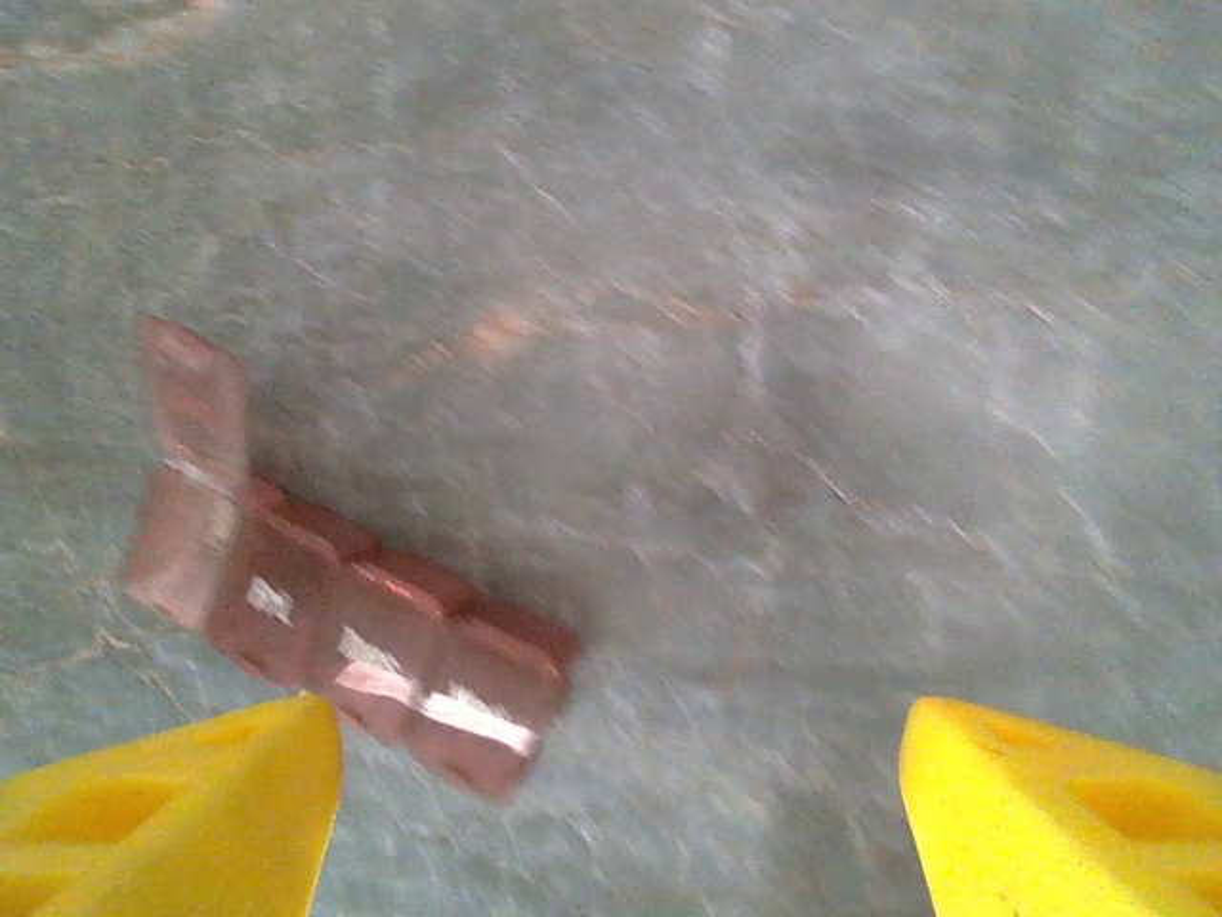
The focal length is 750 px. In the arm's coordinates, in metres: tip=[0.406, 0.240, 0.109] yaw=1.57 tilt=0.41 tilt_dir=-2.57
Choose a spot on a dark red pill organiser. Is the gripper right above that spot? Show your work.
Dark red pill organiser: pixel (451, 673)
Going straight down, the gripper lands at: (704, 560)
Offset right in the picture ≈ -0.054 m
Offset up in the picture ≈ -0.023 m
Picture right, in the arm's axes = (cos(yaw), sin(yaw)) = (cos(1.57), sin(1.57)) = (0.001, 1.000)
Picture up, in the arm's axes = (-sin(yaw), cos(yaw)) = (-1.000, 0.001)
Move = offset right * picture right + offset up * picture up = -0.054 * (0.001, 1.000) + (-0.023) * (-1.000, 0.001) = (0.023, -0.054) m
Goal = tip + move = (0.406, 0.240) + (0.023, -0.054) = (0.429, 0.186) m
Distance to move = sqrt(0.023^2 + (-0.054)^2) = 0.059 m
Lined up (within 0.02 m)? 0.059 >= 0.02, so no
